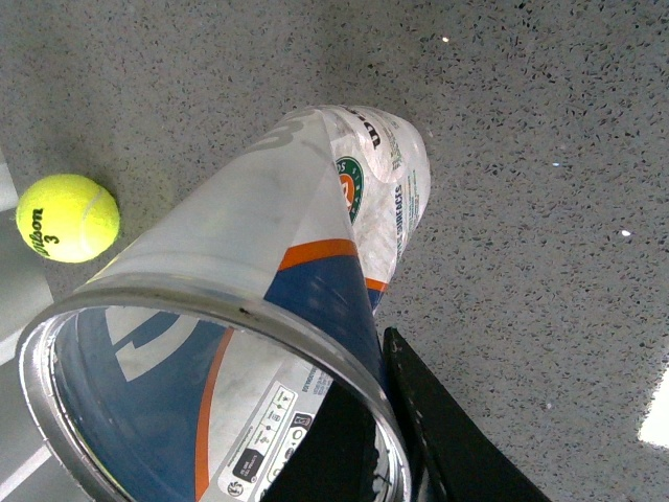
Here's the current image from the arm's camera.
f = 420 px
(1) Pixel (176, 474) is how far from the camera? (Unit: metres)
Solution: From the lens, pixel (176, 474) is about 0.101 m away.
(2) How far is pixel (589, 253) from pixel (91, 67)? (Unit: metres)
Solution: The vector from pixel (589, 253) to pixel (91, 67) has a length of 0.363 m.
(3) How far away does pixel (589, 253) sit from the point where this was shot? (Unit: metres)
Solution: Measured from the camera, pixel (589, 253) is 0.236 m away.
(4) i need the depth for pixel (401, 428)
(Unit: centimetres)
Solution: The camera sees pixel (401, 428) at a depth of 7.4 cm.
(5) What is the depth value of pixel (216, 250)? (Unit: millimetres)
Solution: Pixel (216, 250) is at a depth of 71 mm.
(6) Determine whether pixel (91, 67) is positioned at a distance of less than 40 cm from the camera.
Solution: Yes.
